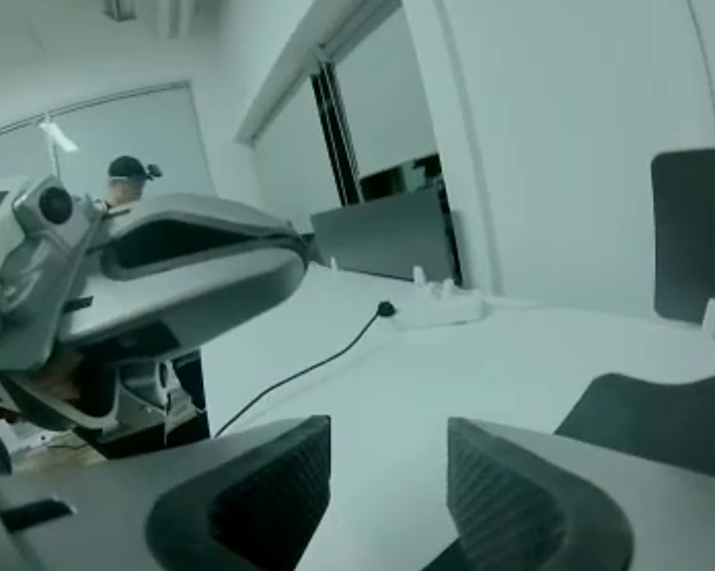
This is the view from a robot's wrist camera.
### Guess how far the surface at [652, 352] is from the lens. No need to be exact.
31 cm

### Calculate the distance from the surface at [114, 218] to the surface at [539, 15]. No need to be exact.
69 cm

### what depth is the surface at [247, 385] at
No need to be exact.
57 cm

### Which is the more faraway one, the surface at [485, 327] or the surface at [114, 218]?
the surface at [485, 327]

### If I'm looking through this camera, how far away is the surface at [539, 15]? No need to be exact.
38 cm

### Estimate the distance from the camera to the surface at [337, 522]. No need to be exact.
26 cm

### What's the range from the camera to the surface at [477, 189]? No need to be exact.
65 cm

